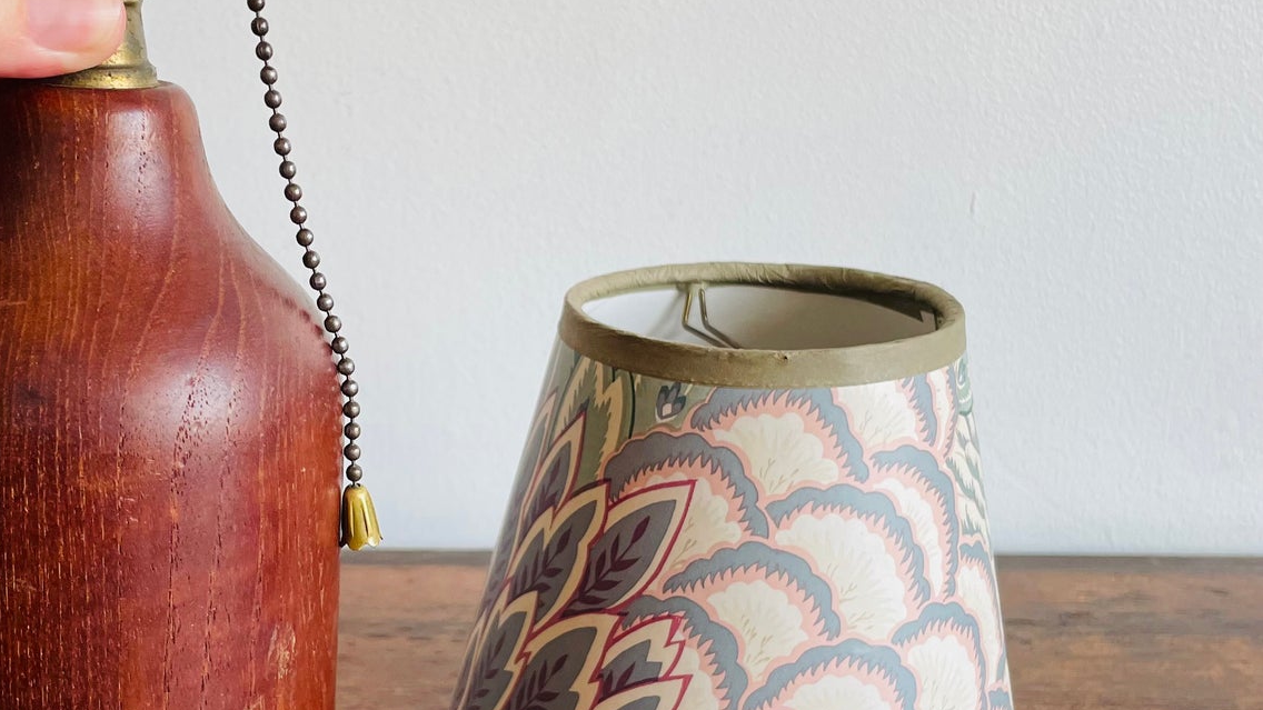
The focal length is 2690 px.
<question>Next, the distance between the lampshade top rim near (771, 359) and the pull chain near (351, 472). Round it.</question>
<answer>8 cm</answer>
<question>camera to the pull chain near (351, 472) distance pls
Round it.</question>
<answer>45 cm</answer>
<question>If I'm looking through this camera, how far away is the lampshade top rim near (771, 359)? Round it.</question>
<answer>48 cm</answer>
